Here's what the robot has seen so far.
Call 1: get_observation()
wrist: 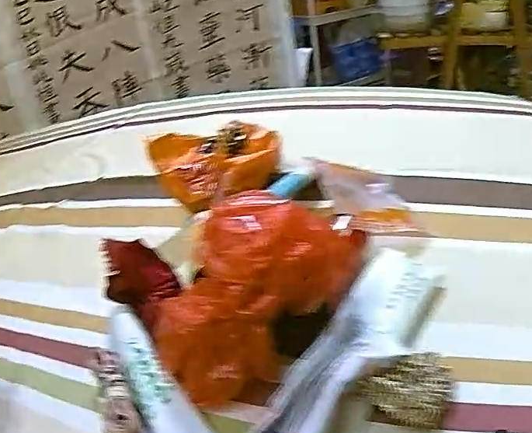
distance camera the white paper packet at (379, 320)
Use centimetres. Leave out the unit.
18.0

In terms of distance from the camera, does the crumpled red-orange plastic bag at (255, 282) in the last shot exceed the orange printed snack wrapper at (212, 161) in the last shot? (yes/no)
No

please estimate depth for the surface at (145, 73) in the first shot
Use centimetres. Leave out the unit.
104.2

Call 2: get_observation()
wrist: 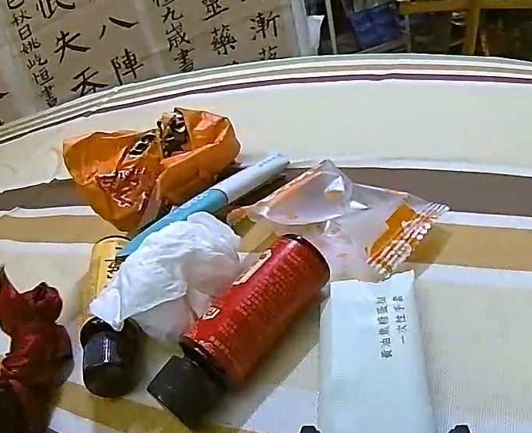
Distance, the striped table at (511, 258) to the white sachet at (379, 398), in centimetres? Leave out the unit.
7.8

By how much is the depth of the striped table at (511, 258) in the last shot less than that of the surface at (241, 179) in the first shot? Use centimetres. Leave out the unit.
11.9

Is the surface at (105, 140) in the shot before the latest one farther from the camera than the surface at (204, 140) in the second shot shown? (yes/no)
Yes

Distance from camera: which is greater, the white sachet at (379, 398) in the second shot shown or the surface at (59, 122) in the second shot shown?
surface at (59, 122) in the second shot shown

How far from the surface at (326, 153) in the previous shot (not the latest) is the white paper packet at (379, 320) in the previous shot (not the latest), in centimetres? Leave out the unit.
17.6

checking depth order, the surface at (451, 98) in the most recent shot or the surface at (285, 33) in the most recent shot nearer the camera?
surface at (451, 98) in the most recent shot

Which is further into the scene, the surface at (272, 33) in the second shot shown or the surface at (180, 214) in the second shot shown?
surface at (272, 33) in the second shot shown

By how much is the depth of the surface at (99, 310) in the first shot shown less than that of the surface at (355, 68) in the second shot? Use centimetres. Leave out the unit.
10.0

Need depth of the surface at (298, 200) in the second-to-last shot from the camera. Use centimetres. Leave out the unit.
25.8

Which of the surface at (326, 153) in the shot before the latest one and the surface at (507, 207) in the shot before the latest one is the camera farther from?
surface at (326, 153) in the shot before the latest one

